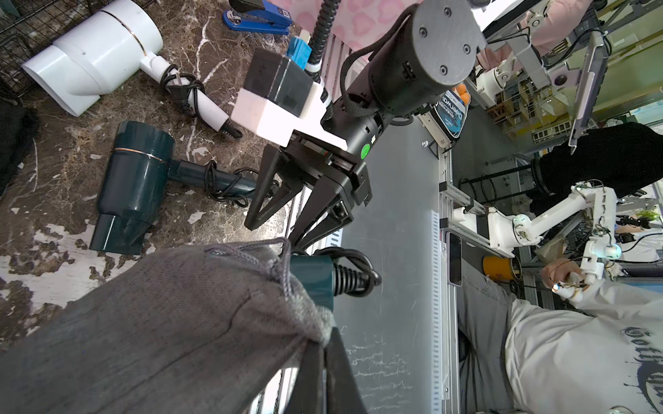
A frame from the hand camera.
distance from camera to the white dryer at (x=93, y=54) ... 29 cm
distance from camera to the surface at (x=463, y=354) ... 84 cm
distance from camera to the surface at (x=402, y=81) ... 17 cm
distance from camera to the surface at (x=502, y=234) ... 86 cm
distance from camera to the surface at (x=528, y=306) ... 88 cm
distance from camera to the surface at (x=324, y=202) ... 19 cm
